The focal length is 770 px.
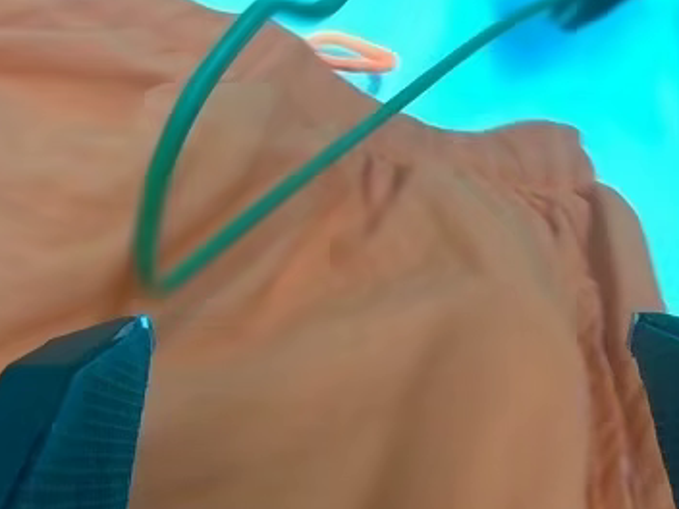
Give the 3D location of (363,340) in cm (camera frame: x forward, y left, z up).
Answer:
(18.9, -0.6, -2.1)

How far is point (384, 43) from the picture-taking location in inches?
12.04

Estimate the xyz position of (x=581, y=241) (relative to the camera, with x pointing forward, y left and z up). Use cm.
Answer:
(25.4, -8.0, 0.4)

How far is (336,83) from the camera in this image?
0.870ft

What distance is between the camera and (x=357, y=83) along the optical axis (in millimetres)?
284

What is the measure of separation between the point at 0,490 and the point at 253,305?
0.14 metres

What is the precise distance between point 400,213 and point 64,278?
9.7 cm

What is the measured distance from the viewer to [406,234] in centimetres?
22.3

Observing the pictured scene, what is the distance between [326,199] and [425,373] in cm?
6.9

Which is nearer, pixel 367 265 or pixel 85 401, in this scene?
pixel 85 401

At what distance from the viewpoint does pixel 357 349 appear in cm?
18.6

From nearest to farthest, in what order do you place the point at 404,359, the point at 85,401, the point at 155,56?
the point at 85,401 → the point at 404,359 → the point at 155,56

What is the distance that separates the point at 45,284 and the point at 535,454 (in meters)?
0.12

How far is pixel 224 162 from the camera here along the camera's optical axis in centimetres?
22.1

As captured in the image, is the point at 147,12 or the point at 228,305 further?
the point at 147,12

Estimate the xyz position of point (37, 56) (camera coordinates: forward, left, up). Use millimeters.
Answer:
(240, 96, 63)

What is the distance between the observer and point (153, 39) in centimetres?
26.3

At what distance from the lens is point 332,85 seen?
10.38 inches

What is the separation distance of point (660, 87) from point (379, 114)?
6.37 inches

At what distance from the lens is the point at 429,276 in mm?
210

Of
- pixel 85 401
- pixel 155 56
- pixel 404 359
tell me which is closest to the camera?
pixel 85 401

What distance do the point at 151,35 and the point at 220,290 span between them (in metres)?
0.11
